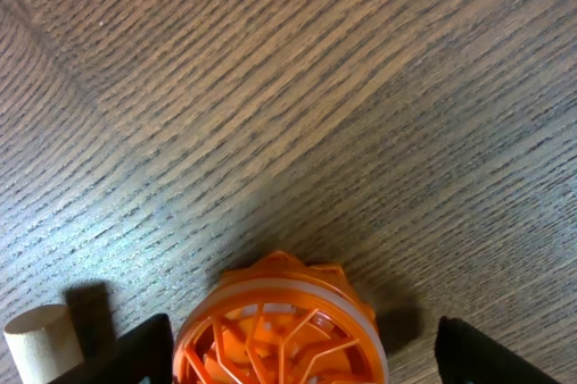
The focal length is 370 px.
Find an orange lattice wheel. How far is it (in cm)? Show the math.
Position in the image: (278, 344)
Endpoints: (183, 327), (374, 327)
Size in the image = 374 - 183 = 191 px
Actual size ~ 4.4 cm
Distance from the camera = focal length * actual size / size in the image = 370 * 4.4 / 191 = 8.5 cm
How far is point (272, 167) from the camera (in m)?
0.099
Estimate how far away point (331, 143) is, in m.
0.096
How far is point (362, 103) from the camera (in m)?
0.093
